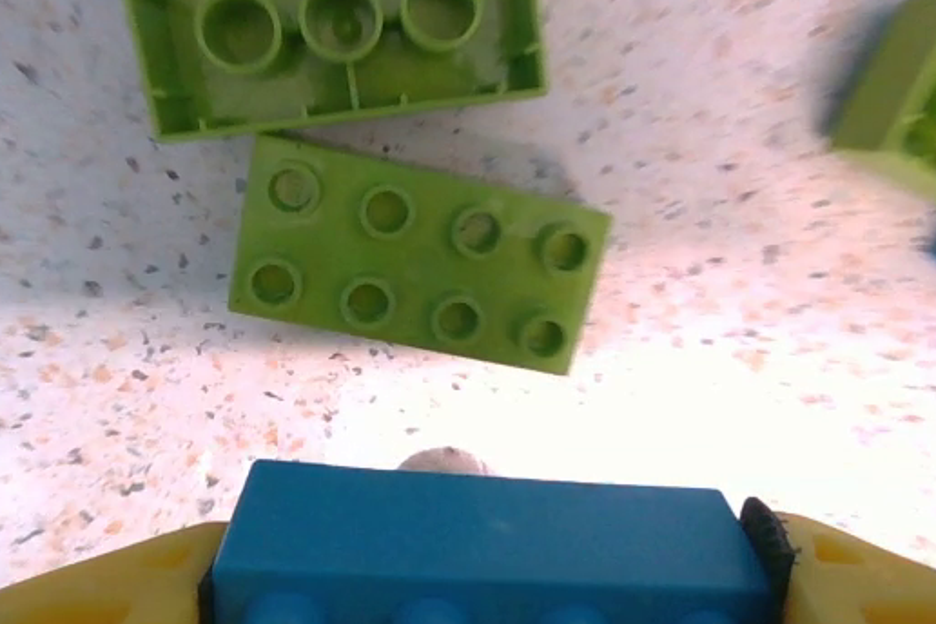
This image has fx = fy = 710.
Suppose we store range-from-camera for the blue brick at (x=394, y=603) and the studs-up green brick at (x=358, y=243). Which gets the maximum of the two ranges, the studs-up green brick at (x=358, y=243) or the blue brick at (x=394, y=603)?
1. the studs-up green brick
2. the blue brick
1
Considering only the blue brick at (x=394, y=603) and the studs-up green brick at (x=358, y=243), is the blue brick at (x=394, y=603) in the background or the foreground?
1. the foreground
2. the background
1
